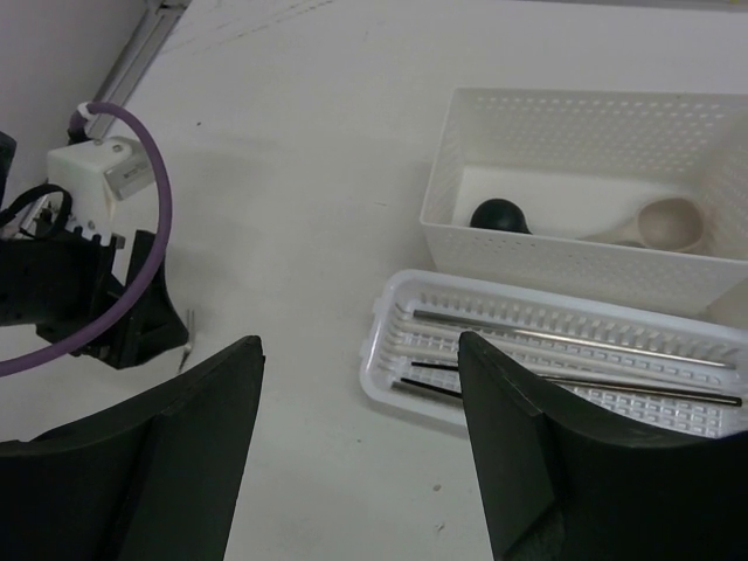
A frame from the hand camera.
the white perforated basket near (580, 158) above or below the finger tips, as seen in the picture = above
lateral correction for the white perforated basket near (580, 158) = right
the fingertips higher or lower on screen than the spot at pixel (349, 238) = lower
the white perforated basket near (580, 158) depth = 386 mm
